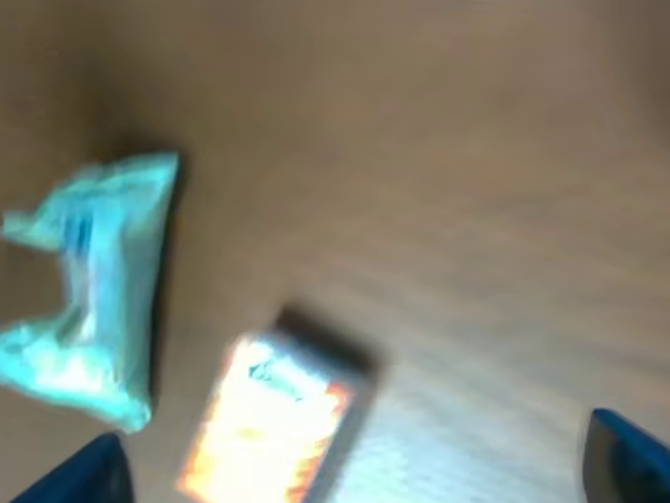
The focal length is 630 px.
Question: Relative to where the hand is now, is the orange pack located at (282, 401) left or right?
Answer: To line up with the orange pack located at (282, 401), the gripper must shift left.

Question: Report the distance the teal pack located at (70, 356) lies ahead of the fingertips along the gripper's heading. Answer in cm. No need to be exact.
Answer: Measured along the approach axis, the fingertips are short of the teal pack located at (70, 356) by 16 cm.

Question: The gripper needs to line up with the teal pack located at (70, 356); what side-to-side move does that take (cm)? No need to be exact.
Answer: Laterally, the teal pack located at (70, 356) lies away from the gripper tips by 12 cm left.

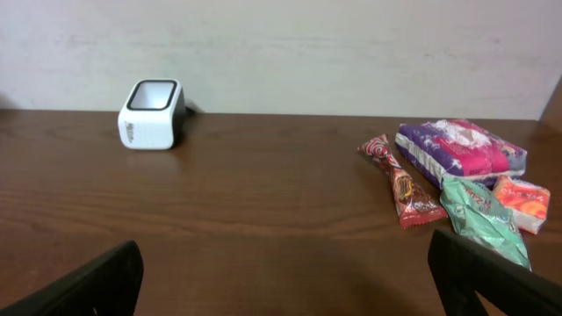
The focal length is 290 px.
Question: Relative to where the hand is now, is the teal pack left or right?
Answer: To line up with the teal pack, the gripper must shift right.

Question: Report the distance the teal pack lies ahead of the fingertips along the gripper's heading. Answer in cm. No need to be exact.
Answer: Measured along the approach axis, the fingertips are short of the teal pack by 17 cm.

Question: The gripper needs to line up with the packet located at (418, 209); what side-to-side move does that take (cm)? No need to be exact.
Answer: Laterally, the packet located at (418, 209) lies away from the gripper tips by 16 cm right.

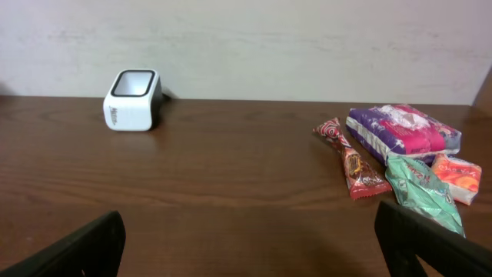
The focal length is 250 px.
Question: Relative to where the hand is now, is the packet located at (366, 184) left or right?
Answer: To line up with the packet located at (366, 184), the gripper must shift right.

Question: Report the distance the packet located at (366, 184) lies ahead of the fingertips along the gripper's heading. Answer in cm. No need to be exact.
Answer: Measured along the approach axis, the fingertips are short of the packet located at (366, 184) by 21 cm.

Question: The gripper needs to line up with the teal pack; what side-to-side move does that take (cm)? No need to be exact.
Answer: Laterally, the teal pack lies away from the gripper tips by 21 cm right.

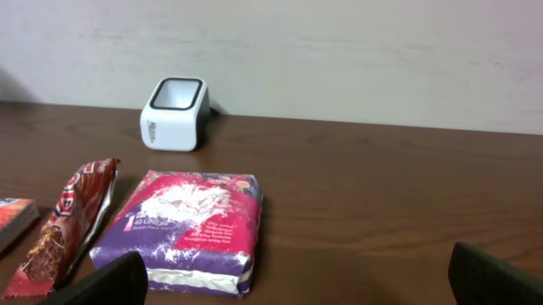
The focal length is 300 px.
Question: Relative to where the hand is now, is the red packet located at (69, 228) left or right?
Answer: To line up with the red packet located at (69, 228), the gripper must shift left.

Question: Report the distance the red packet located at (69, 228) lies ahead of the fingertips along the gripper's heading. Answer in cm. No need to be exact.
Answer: Measured along the approach axis, the fingertips are short of the red packet located at (69, 228) by 16 cm.

